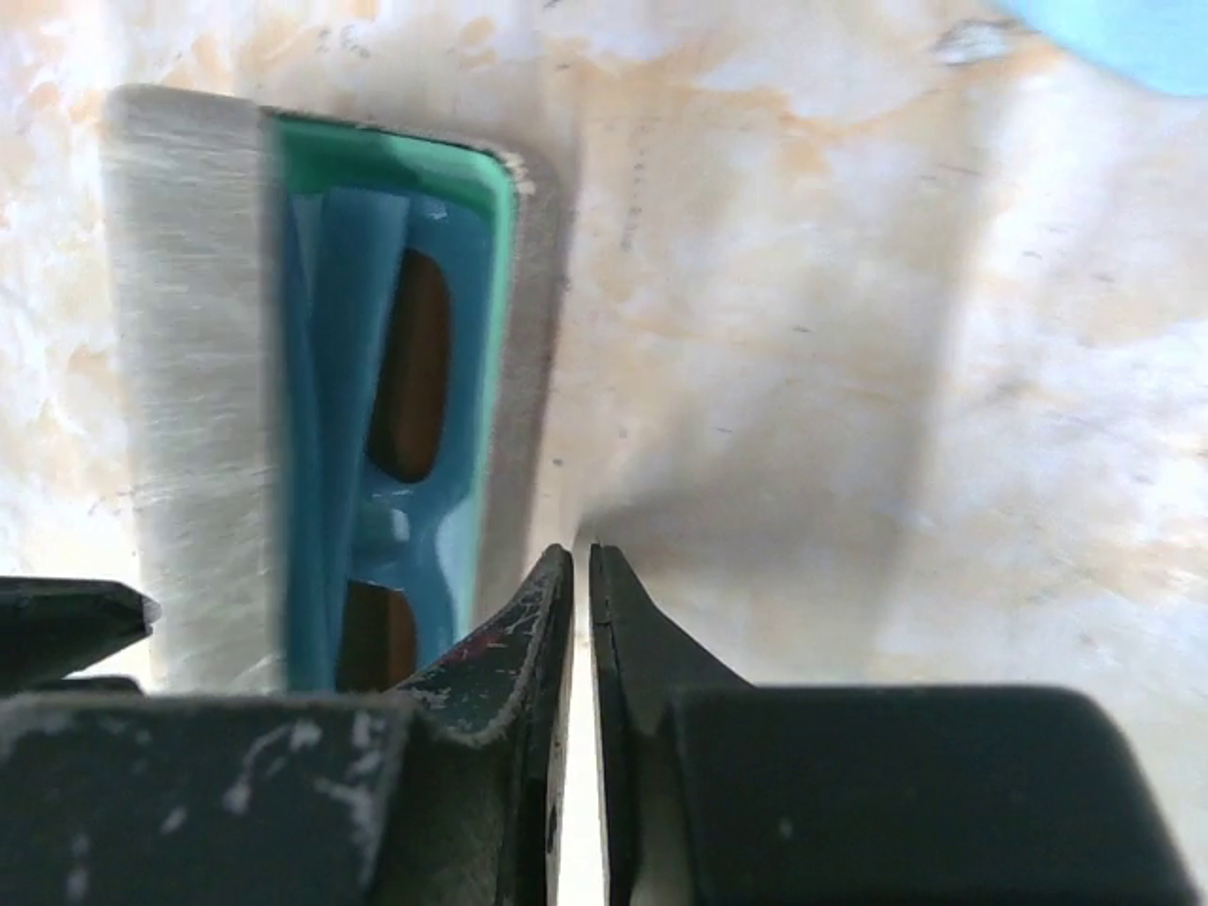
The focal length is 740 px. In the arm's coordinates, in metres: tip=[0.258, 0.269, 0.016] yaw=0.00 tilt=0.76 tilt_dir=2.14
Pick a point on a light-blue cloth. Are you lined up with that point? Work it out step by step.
Light-blue cloth: pixel (1146, 38)
Where the gripper would land if lowered vertically: (596, 551)
Offset right in the image ≈ 0.081 m
Offset up in the image ≈ 0.086 m
Image right, in the arm's axes = (cos(yaw), sin(yaw)) = (cos(0.00), sin(0.00)) = (1.000, 0.000)
Image up, in the arm's axes = (-sin(yaw), cos(yaw)) = (0.000, 1.000)
Move = offset right × image right + offset up × image up = 0.081 × (1.000, 0.000) + 0.086 × (0.000, 1.000) = (0.081, 0.086) m
Goal = tip + move = (0.258, 0.269) + (0.081, 0.086) = (0.339, 0.355) m
Distance to move = √(0.081² + 0.086²) = 0.118 m
Lined up (within 0.02 m)? 0.118 ≥ 0.02, so no
